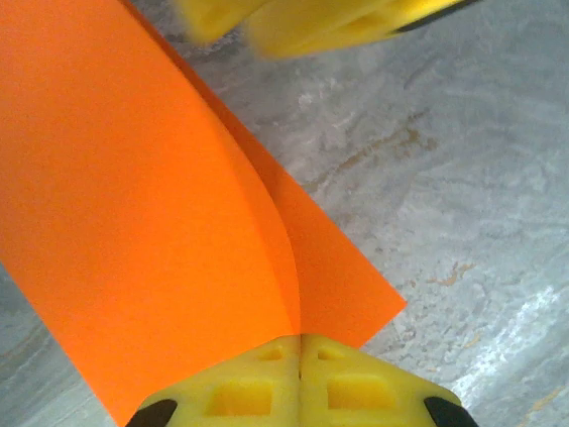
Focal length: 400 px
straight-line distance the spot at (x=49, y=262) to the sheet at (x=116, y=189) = 36 mm
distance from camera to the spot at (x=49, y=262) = 144 mm
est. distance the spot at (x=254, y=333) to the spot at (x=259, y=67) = 95 mm
